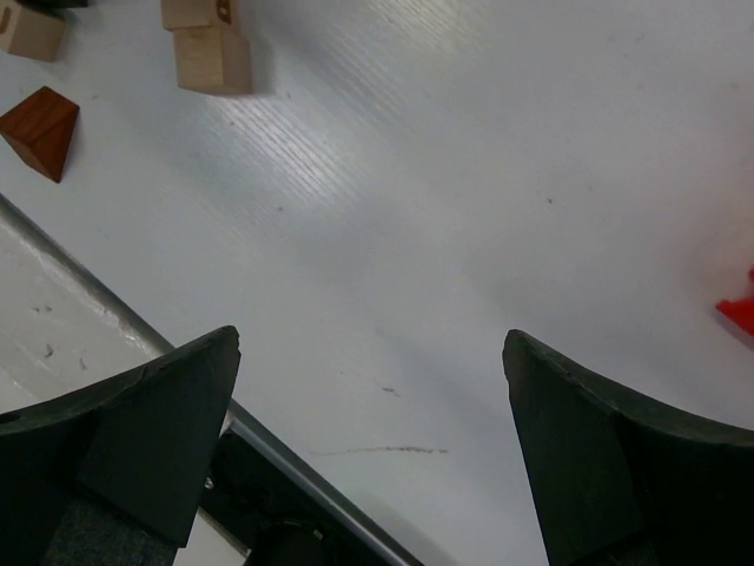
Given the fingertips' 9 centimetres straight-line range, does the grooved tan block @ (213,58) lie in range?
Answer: No.
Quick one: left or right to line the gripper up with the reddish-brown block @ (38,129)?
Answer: Left.
